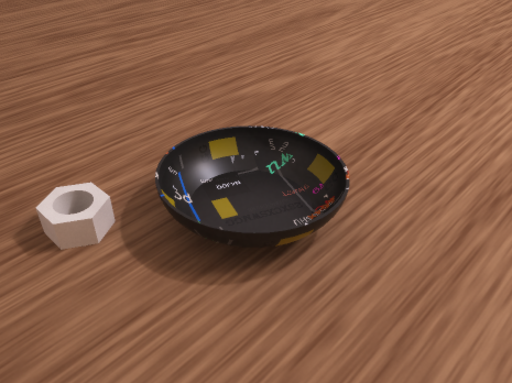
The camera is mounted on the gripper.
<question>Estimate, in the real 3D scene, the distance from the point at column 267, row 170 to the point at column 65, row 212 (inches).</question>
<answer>approx. 5in</answer>
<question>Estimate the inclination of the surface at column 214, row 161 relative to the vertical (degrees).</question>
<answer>approx. 46 degrees</answer>
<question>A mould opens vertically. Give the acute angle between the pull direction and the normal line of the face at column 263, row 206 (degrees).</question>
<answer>approx. 0 degrees</answer>
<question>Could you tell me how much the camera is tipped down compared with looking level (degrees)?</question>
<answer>approx. 35 degrees</answer>
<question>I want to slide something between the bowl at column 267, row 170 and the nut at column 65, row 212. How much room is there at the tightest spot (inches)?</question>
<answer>approx. 1in</answer>
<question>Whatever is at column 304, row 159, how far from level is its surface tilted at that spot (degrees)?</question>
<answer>approx. 54 degrees</answer>
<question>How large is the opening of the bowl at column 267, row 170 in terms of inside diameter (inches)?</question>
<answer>approx. 4in</answer>
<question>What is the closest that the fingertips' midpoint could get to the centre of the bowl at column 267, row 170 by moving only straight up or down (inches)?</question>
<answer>approx. 6in</answer>
